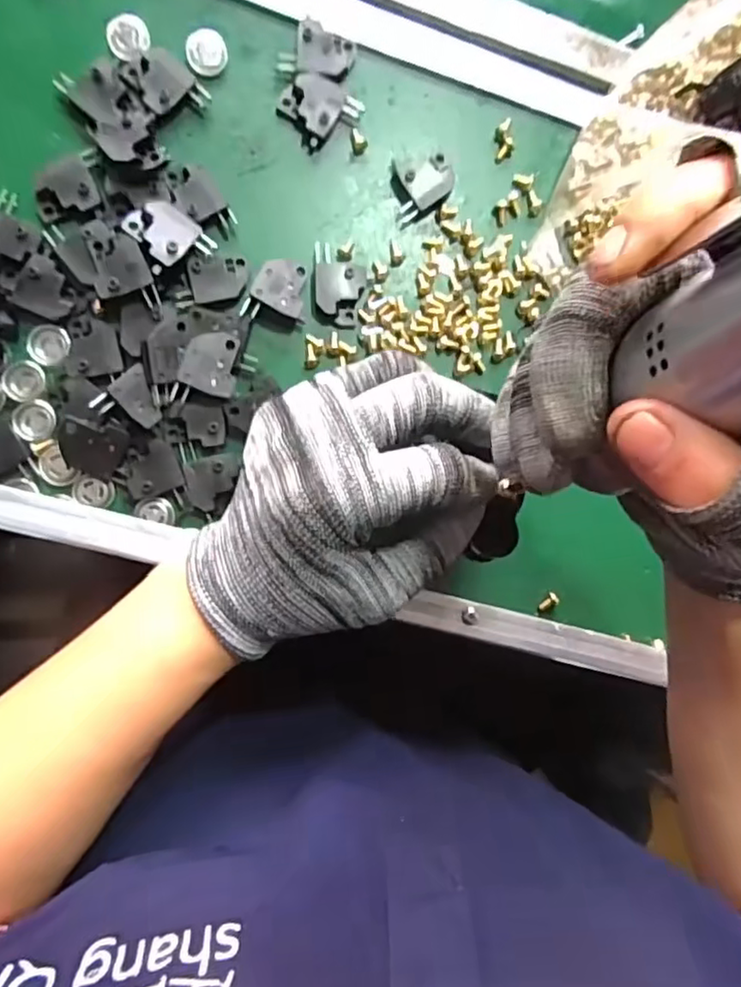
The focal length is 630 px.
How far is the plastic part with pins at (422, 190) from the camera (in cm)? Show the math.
Opposite edges: (406, 159), (406, 226)
Real size ~ 3.3 cm
Size in the image = 226 - 159 = 67 px
Distance = focal length * real size / size in the image = 630 * 3.3 / 67 = 31.0 cm
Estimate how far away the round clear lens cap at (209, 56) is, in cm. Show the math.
Opposite edges: (206, 27), (206, 78)
Real size ~ 2.4 cm
Size in the image = 78 - 27 = 51 px
Distance = focal length * real size / size in the image = 630 * 2.4 / 51 = 29.6 cm
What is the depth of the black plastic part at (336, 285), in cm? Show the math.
Opposite edges: (345, 244), (345, 328)
Real size ~ 4.0 cm
Size in the image = 328 - 244 = 84 px
Distance = focal length * real size / size in the image = 630 * 4.0 / 84 = 30.0 cm
